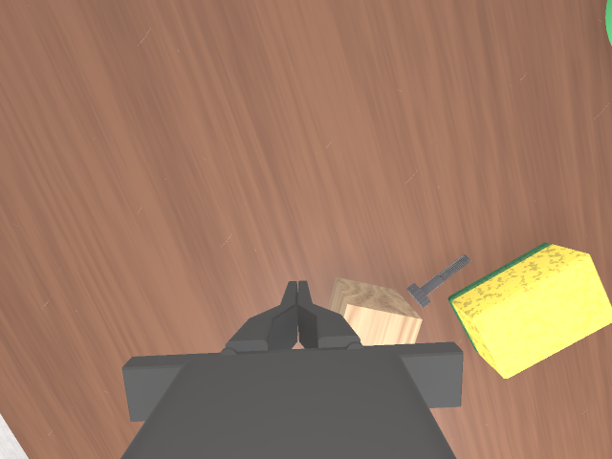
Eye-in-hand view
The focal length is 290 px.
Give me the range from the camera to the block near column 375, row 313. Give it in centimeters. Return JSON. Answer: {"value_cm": 19.1}
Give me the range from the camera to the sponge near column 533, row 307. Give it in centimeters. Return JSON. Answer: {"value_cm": 21.0}
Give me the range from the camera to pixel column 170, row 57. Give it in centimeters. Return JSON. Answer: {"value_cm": 20.5}
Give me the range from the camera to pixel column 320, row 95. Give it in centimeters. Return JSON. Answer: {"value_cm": 21.4}
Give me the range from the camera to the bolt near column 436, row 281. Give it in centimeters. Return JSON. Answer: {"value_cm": 23.0}
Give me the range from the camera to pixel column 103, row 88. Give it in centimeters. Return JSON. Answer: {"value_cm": 20.7}
